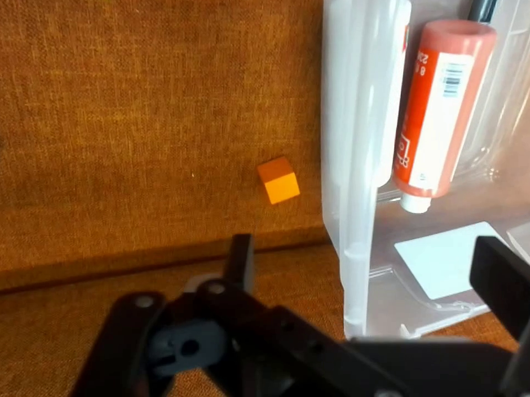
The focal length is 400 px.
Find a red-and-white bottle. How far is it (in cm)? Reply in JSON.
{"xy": [441, 116], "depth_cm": 30.2}
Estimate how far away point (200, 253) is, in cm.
37.9
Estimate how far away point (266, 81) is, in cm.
30.2
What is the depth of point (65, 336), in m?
0.297
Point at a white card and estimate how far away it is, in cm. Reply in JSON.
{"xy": [444, 262], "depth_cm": 37.3}
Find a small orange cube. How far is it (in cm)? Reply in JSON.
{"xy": [280, 183], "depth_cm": 34.6}
